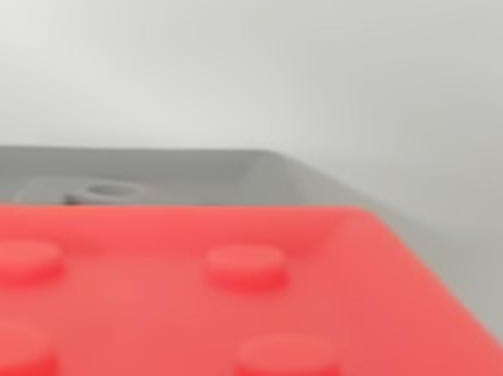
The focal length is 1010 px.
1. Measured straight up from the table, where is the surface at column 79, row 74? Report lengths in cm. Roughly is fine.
Roughly 0 centimetres.
